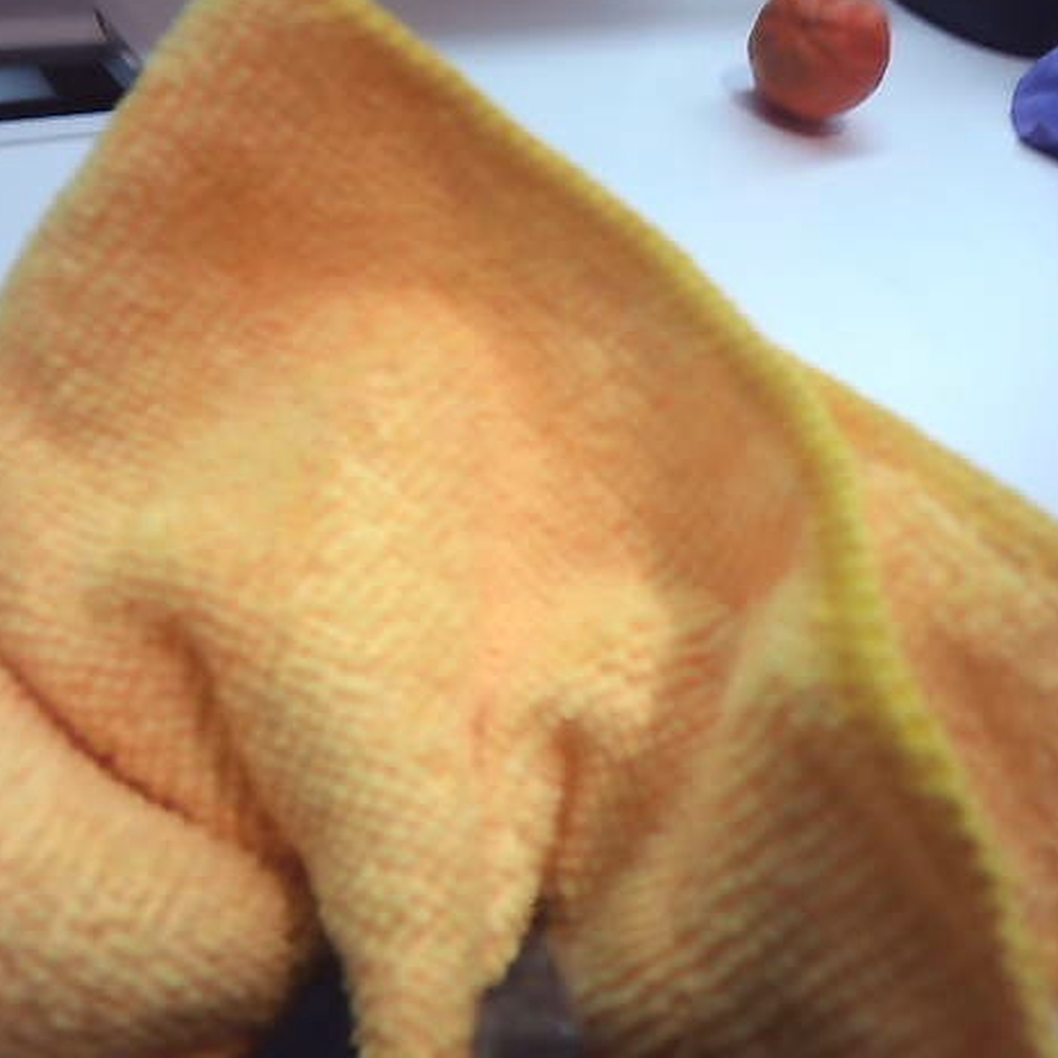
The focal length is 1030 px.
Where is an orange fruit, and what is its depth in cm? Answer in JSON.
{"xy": [818, 46], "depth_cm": 57.2}
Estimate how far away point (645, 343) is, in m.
0.110
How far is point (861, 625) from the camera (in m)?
0.089
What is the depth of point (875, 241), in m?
0.542
